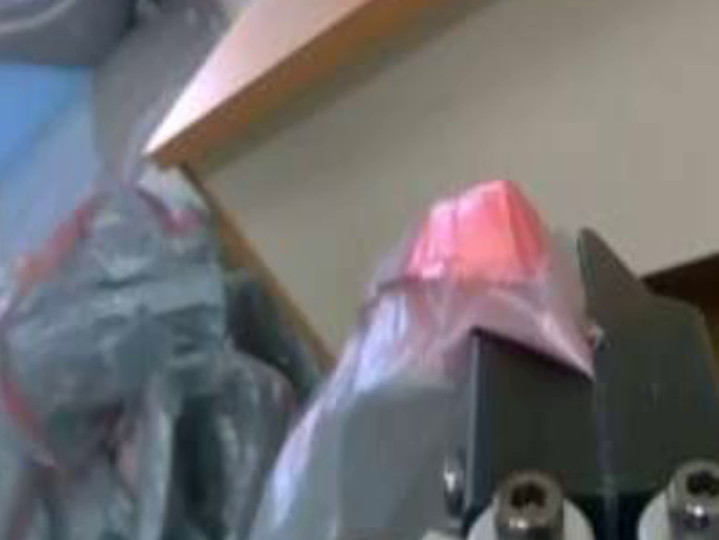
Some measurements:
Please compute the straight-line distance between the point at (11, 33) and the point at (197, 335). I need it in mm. I'd say 5885 mm.
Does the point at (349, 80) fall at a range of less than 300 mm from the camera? No
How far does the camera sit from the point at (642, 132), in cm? Depth: 38.4 cm.
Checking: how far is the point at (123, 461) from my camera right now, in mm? The camera is 1062 mm from the point at (123, 461).
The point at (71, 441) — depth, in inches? Approximately 41.9 in.
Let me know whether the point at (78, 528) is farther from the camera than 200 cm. No
